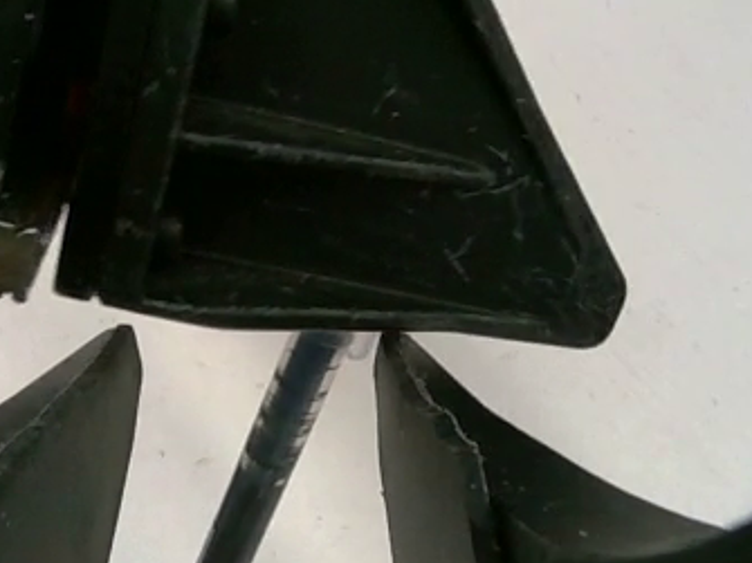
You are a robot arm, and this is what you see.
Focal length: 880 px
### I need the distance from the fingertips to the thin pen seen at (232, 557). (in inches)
1.6 inches.

